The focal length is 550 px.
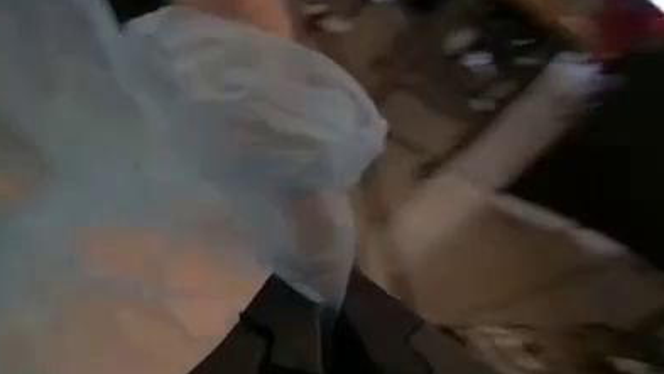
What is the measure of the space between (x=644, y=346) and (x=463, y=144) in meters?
1.212

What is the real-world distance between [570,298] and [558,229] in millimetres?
597

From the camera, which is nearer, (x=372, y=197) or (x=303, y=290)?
(x=303, y=290)

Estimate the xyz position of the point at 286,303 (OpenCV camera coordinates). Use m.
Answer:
(-0.007, 0.017, 0.081)

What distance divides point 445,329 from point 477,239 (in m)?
0.777

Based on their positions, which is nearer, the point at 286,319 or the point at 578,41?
the point at 286,319

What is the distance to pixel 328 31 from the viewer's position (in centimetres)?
343.4

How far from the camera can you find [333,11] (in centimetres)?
350.4

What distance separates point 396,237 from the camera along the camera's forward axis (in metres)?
2.337

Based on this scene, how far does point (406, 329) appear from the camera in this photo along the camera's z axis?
0.075 meters

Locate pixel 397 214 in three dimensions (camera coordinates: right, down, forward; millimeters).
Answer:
(279, 119, 2483)

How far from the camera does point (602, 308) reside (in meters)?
3.022

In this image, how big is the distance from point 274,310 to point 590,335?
114.52 inches

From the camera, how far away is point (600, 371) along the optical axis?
8.099 feet

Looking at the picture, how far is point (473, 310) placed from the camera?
2293mm

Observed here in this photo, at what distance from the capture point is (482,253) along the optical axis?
2.702 m

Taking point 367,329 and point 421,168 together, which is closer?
point 367,329

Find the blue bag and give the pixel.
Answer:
[318,237]
